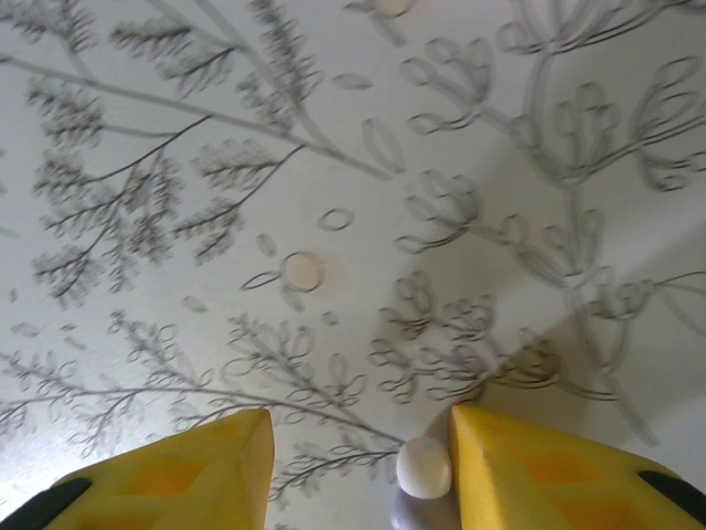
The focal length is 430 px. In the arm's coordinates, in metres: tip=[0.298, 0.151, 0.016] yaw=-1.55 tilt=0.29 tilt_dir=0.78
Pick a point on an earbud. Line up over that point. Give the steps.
Earbud: at (425, 469)
Where the gripper would land: (366, 414)
Offset right in the picture ~ 0.014 m
Offset up in the picture ~ -0.009 m
Picture right, in the arm's axes = (cos(yaw), sin(yaw)) = (cos(-1.55), sin(-1.55)) = (0.021, -1.000)
Picture up, in the arm's axes = (-sin(yaw), cos(yaw)) = (1.000, 0.021)
Move = offset right * picture right + offset up * picture up = 0.014 * (0.021, -1.000) + (-0.009) * (1.000, 0.021) = (-0.009, -0.014) m
Target = tip + move = (0.298, 0.151) + (-0.009, -0.014) = (0.289, 0.137) m
Length of the move = sqrt((-0.009)**2 + (-0.014)**2) = 0.017 m
Already lined up (within 0.02 m)? 0.017 < 0.02, so yes
